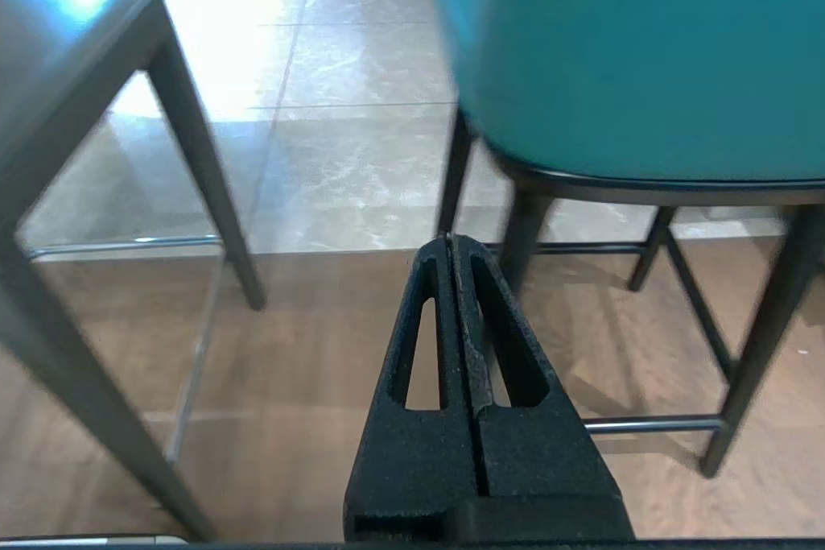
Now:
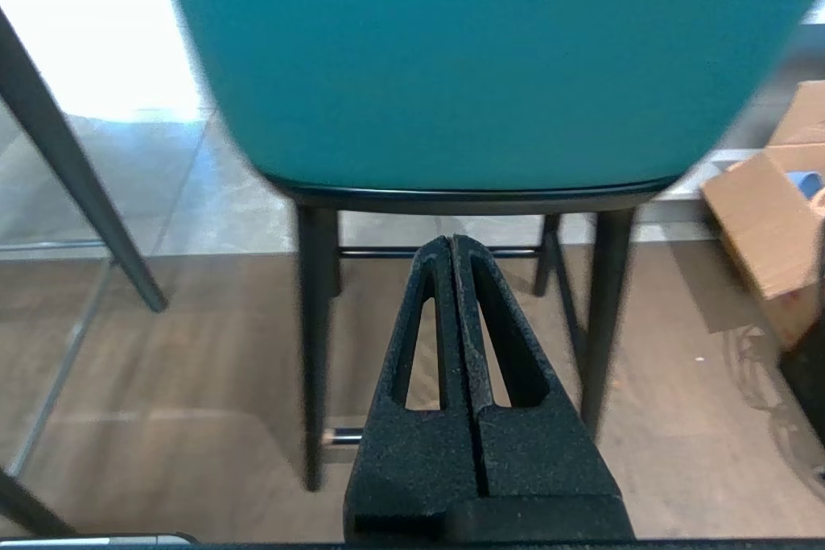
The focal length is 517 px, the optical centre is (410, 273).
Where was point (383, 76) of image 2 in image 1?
[738, 65]
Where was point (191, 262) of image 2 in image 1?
[281, 260]
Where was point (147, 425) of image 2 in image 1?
[267, 422]
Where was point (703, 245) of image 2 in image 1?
[787, 240]
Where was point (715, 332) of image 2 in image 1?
[813, 325]
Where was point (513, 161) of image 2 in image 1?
[811, 149]
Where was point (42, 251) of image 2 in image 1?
[131, 250]
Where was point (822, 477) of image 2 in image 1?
out of view
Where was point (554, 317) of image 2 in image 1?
[657, 312]
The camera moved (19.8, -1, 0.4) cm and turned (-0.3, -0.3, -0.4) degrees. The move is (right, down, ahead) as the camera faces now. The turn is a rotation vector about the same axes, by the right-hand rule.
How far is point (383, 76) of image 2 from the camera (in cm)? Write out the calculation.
In image 1: (738, 65)
Lens distortion: small
Without the rotation = (738, 65) rotated by (0.3, 0.3, 0.4) degrees = (744, 63)
Parallax in x = 744 − 383 = 361 px
Pixels from centre = 744 − 410 = 334 px
Depth = (focal length × move right − pixels from centre × move ahead) ÷ parallax = (517 × 19.8 − 334 × 0.4) ÷ 361 = (10236.6 − 133.6) ÷ 361 = 10103 ÷ 361 = 28.0 cm
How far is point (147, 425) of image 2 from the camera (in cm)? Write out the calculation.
In image 1: (267, 422)
Lens distortion: small
Without the rotation = (267, 422) rotated by (0.3, 0.3, 0.4) degrees = (269, 418)
Parallax in x = 269 − 147 = 122 px
Pixels from centre = 269 − 410 = -141 px
Depth = (focal length × move right − pixels from centre × move ahead) ÷ parallax = (517 × 19.8 − (-141) × 0.4) ÷ 122 = (10236.6 − (-56.4)) ÷ 122 = 10293 ÷ 122 = 84.4 cm
